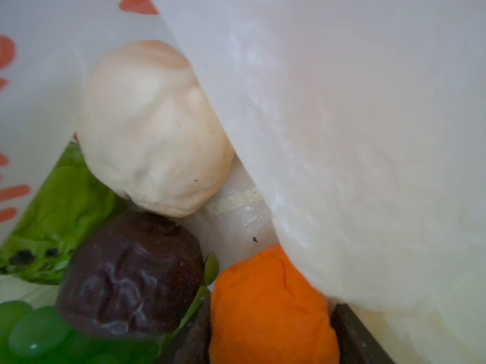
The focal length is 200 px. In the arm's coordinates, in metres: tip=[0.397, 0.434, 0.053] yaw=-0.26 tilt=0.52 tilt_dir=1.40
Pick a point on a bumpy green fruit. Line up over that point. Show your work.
Bumpy green fruit: pixel (40, 331)
Going straight down, the gripper lands at: (269, 309)
Offset right in the picture: about -0.098 m
Offset up in the picture: about -0.005 m
Picture right, in the arm's axes = (cos(yaw), sin(yaw)) = (cos(-0.26), sin(-0.26)) = (0.966, -0.257)
Picture up, in the arm's axes = (-sin(yaw), cos(yaw)) = (0.257, 0.966)
Move = offset right * picture right + offset up * picture up = -0.098 * (0.966, -0.257) + (-0.005) * (0.257, 0.966) = (-0.096, 0.020) m
Goal = tip + move = (0.397, 0.434) + (-0.096, 0.020) = (0.301, 0.454) m
Distance to move = sqrt((-0.096)^2 + 0.020^2) = 0.098 m
Lined up to begin with (within 0.02 m)? 0.098 >= 0.02, so no
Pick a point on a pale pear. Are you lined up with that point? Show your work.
Pale pear: pixel (151, 132)
Going straight down, the gripper lands at: (269, 309)
Offset right in the picture: about -0.044 m
Offset up in the picture: about 0.070 m
Picture right, in the arm's axes = (cos(yaw), sin(yaw)) = (cos(-0.26), sin(-0.26)) = (0.966, -0.257)
Picture up, in the arm's axes = (-sin(yaw), cos(yaw)) = (0.257, 0.966)
Move = offset right * picture right + offset up * picture up = -0.044 * (0.966, -0.257) + 0.070 * (0.257, 0.966) = (-0.025, 0.079) m
Goal = tip + move = (0.397, 0.434) + (-0.025, 0.079) = (0.372, 0.513) m
Distance to move = sqrt((-0.025)^2 + 0.079^2) = 0.083 m
Lined up (within 0.02 m)? 0.083 >= 0.02, so no
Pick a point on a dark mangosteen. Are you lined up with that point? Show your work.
Dark mangosteen: pixel (131, 277)
Going straight down, the gripper lands at: (269, 309)
Offset right in the picture: about -0.055 m
Offset up in the picture: about 0.019 m
Picture right, in the arm's axes = (cos(yaw), sin(yaw)) = (cos(-0.26), sin(-0.26)) = (0.966, -0.257)
Picture up, in the arm's axes = (-sin(yaw), cos(yaw)) = (0.257, 0.966)
Move = offset right * picture right + offset up * picture up = -0.055 * (0.966, -0.257) + 0.019 * (0.257, 0.966) = (-0.048, 0.032) m
Goal = tip + move = (0.397, 0.434) + (-0.048, 0.032) = (0.349, 0.466) m
Distance to move = sqrt((-0.048)^2 + 0.032^2) = 0.058 m
Lined up (within 0.02 m)? 0.058 >= 0.02, so no
